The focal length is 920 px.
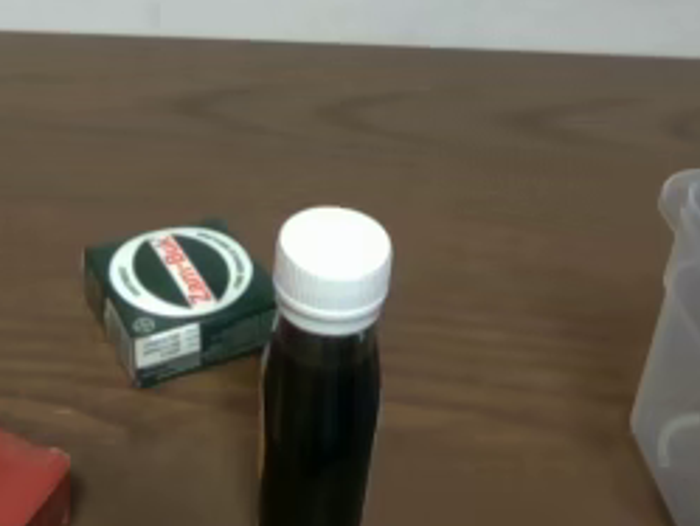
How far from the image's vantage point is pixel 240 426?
332 millimetres

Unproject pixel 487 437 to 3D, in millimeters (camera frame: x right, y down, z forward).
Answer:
(48, 62, 342)

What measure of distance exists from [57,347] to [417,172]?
0.714 feet

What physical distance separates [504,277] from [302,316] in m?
0.20

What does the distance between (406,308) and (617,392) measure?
0.290 ft

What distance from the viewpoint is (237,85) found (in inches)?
21.67

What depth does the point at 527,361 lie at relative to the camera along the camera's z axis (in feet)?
1.24

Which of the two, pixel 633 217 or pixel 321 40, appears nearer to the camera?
pixel 633 217

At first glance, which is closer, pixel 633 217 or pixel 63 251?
pixel 63 251

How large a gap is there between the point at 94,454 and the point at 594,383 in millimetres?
192

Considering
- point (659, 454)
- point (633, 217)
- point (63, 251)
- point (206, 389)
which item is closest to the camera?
point (659, 454)

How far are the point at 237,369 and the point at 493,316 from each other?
4.49 inches

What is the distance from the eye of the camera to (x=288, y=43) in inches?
23.97

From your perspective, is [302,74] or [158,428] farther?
[302,74]

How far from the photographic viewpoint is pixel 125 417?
0.33 m

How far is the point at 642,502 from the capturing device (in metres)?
0.33

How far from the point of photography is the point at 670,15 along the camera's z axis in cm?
62.1

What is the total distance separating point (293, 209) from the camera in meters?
0.45

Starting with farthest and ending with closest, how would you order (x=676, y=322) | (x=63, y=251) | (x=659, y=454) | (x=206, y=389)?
(x=63, y=251), (x=206, y=389), (x=659, y=454), (x=676, y=322)

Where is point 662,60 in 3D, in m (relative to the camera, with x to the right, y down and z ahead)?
(0.212, -0.140, 0.638)

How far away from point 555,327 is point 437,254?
65 mm

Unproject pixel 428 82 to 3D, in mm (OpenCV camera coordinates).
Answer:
(49, -114, 577)

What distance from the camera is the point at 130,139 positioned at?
488 mm
